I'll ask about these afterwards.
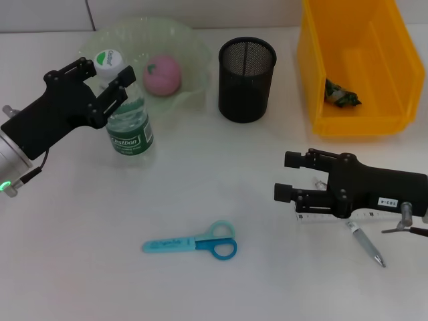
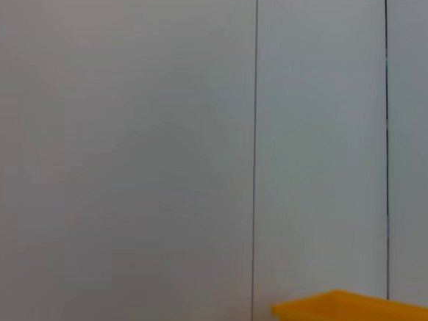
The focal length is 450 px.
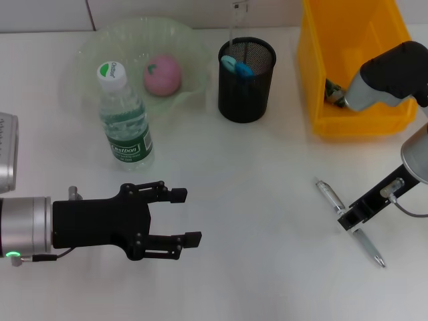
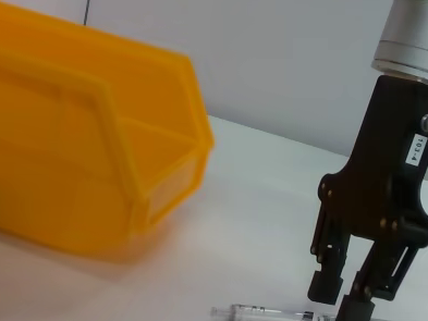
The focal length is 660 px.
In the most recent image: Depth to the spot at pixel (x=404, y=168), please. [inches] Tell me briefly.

Somewhere near 13.8 inches.

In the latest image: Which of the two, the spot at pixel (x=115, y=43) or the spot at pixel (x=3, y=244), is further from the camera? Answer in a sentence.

The spot at pixel (x=115, y=43) is farther.

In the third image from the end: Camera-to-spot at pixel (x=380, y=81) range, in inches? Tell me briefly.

About 33.4 inches from the camera.

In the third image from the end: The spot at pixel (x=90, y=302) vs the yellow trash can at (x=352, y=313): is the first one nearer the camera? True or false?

true

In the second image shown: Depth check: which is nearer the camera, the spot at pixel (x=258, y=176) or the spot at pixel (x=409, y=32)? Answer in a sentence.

The spot at pixel (x=258, y=176) is the nearer one.

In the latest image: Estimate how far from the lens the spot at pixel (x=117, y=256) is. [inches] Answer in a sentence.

It's 17.4 inches away.

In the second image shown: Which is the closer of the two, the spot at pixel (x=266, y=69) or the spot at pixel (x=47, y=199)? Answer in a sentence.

The spot at pixel (x=47, y=199) is nearer.

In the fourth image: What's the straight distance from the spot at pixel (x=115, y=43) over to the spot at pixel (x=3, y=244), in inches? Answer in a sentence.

They're about 6.8 inches apart.

